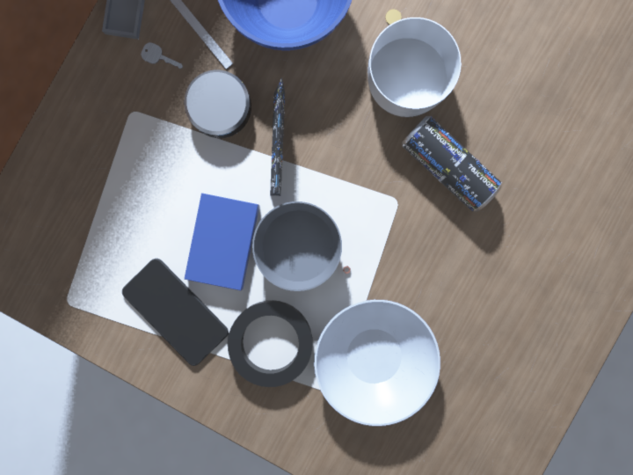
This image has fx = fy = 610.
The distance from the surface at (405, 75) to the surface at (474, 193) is 187mm.
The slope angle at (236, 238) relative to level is 0°.
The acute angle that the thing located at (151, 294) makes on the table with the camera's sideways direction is 46°.
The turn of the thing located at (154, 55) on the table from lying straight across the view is 25°.
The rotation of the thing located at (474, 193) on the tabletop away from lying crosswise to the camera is 43°.
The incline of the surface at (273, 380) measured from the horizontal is 0°.
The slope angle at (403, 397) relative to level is 42°.
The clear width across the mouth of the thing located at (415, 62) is 112mm.
